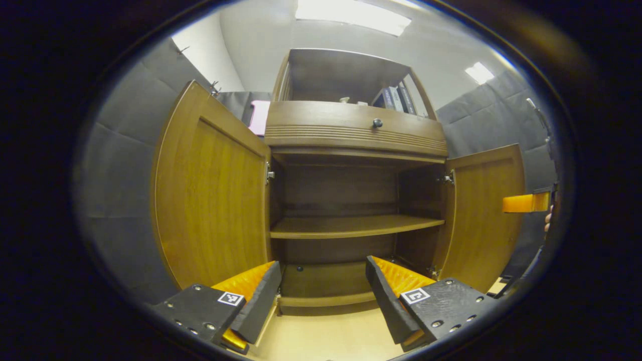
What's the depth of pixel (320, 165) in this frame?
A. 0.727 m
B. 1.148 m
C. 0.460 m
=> A.
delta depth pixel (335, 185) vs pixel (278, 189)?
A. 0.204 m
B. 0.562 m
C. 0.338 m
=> A.
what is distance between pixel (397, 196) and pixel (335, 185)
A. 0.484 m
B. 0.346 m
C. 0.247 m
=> B.
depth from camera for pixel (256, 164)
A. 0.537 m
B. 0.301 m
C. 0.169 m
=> B.
